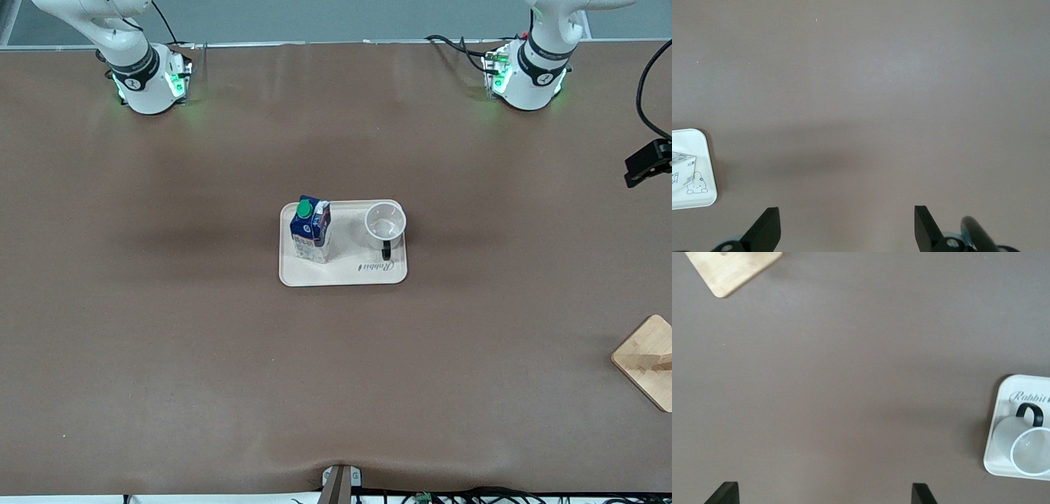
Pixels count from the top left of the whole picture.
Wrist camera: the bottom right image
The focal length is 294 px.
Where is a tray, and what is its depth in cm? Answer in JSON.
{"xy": [1004, 383], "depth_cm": 58.2}
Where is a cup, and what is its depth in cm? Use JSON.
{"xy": [1036, 450], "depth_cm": 58.5}
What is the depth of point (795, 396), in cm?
61.4
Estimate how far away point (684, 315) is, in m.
0.586
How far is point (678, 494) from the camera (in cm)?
67.8
